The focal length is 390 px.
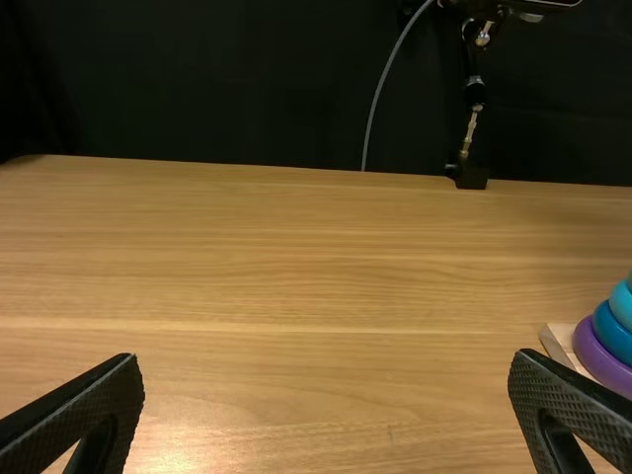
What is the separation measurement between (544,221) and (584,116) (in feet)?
1.083

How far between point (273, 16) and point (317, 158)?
0.245m

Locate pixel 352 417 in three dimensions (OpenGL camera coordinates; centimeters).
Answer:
(2.1, -11.6, -24.4)

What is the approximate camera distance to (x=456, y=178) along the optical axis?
0.591 meters

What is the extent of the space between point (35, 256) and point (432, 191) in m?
0.491

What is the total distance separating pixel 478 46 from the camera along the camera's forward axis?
19.20 inches

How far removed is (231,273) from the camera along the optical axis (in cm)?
36.5

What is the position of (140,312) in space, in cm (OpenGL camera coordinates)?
(-14.4, -6.3, -31.0)

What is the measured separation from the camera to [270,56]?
636mm

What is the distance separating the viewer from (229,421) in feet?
0.773

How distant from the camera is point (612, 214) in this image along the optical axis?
54.8cm

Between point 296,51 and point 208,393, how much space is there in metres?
0.558

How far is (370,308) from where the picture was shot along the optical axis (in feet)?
1.104

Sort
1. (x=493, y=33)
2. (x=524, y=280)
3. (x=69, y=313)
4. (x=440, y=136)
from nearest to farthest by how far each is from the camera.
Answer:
1. (x=69, y=313)
2. (x=524, y=280)
3. (x=493, y=33)
4. (x=440, y=136)

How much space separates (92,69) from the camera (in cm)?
63.3

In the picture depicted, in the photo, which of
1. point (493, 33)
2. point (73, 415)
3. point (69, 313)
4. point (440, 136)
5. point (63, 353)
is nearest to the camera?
point (73, 415)

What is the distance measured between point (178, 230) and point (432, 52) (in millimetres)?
498

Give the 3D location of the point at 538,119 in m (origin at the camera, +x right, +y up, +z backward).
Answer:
(0.402, 0.211, -0.702)

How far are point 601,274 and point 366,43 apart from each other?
474 millimetres

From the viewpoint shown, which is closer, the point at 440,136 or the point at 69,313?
the point at 69,313

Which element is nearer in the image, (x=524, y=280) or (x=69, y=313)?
(x=69, y=313)

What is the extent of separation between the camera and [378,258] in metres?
0.405

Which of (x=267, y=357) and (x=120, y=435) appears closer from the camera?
(x=120, y=435)
